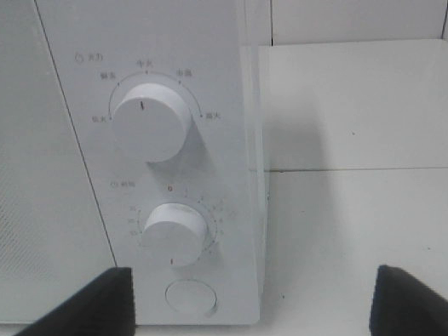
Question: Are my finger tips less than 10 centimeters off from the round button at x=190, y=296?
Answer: no

